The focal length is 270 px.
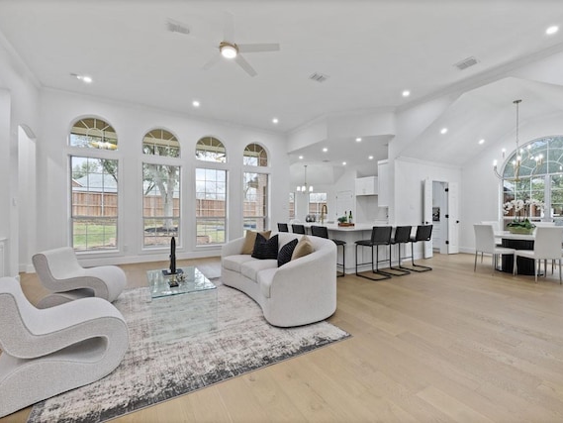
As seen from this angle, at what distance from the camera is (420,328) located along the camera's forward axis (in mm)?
2790

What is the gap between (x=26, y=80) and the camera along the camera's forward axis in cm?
459

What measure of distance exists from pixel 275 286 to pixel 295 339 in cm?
51

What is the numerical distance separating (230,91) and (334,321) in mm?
4576

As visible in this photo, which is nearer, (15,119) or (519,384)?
(519,384)

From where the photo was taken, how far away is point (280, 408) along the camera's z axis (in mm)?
1667

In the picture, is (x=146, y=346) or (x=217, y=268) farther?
(x=217, y=268)

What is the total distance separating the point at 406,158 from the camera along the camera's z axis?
6529mm

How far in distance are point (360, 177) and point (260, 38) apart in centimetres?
749

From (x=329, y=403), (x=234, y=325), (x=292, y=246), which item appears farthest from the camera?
(x=292, y=246)

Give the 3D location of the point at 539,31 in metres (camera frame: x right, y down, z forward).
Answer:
(3.36, -2.34, 3.46)

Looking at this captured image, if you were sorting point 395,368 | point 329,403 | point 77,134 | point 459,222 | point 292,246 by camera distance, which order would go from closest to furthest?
point 329,403, point 395,368, point 292,246, point 77,134, point 459,222

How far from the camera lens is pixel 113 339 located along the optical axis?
193 centimetres

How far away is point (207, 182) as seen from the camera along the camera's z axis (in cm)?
697

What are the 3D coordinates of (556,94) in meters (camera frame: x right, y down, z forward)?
(5.25, -2.23, 5.09)

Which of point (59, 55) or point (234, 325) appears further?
point (59, 55)

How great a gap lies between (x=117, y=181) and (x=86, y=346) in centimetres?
472

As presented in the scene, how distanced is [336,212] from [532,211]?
6121mm

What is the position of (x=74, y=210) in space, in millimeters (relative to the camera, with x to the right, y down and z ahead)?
(-4334, -21, 5647)

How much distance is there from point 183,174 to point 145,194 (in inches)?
38.0

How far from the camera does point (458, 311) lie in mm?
3259

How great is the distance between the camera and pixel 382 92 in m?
5.31

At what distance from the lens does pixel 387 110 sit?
608 cm
